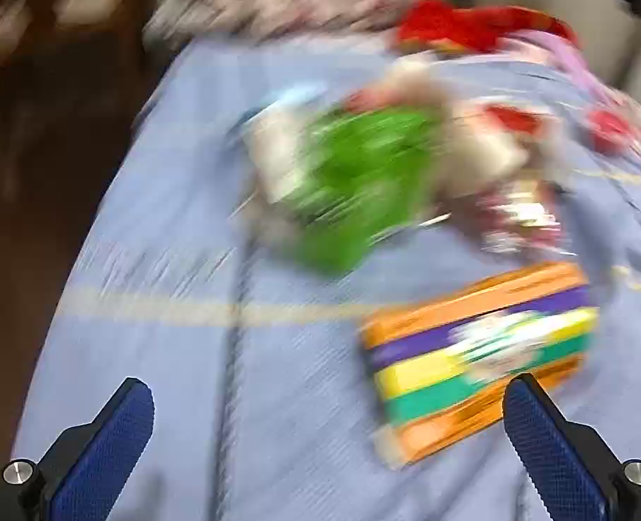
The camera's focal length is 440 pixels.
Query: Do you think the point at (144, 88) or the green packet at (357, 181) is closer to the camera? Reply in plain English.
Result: Depth-wise, of the point at (144, 88) and the green packet at (357, 181), the nearer is the green packet at (357, 181).
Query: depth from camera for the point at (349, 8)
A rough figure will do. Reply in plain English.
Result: Relative to the camera, the point at (349, 8) sits at a depth of 38 inches.
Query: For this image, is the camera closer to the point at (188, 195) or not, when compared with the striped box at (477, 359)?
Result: No
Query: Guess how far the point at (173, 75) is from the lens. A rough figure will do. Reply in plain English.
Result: The point at (173, 75) has a depth from the camera of 15 inches.
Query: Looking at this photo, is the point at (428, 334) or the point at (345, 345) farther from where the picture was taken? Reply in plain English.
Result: Of the point at (428, 334) and the point at (345, 345), the one with the larger depth is the point at (345, 345).
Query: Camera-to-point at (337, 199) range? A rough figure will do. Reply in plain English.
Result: The camera depth at the point at (337, 199) is 8 inches.
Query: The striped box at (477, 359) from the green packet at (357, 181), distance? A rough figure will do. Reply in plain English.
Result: The green packet at (357, 181) lies at a distance from the striped box at (477, 359) of about 4 inches.
